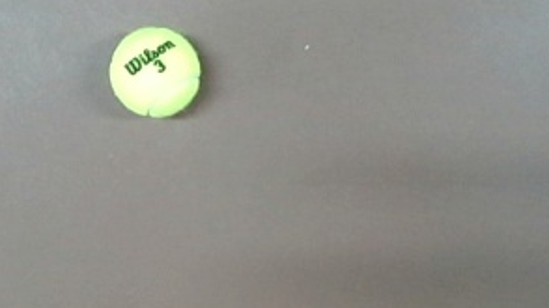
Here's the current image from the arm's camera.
gripper opening for the ball seen at column 157, row 62 (cm)	6.6
the ball seen at column 157, row 62 distance to camera (cm)	52.9
